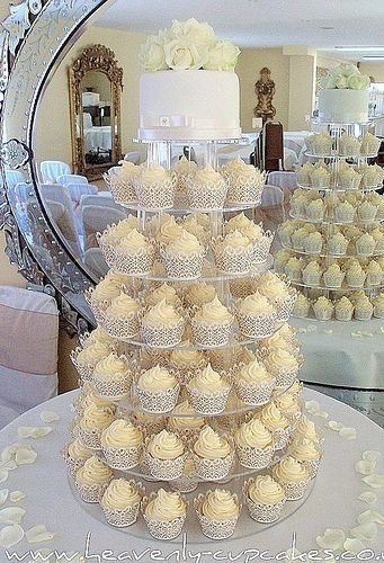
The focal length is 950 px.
### Give me the direct distance from the cupcake liner at [162, 333] to the cupcake tower at [188, 363]. (in meters) Reply in plain English.
The cupcake tower at [188, 363] lies at a distance from the cupcake liner at [162, 333] of about 0.09 m.

### Judging from the image, how far is the cupcake at [208, 391] from the point at [141, 221] (meters)? Reply in plain English.
The cupcake at [208, 391] and the point at [141, 221] are 0.32 m apart.

### From the viewpoint of this shot, is the cupcake at [208, 391] under 4 m away?
yes

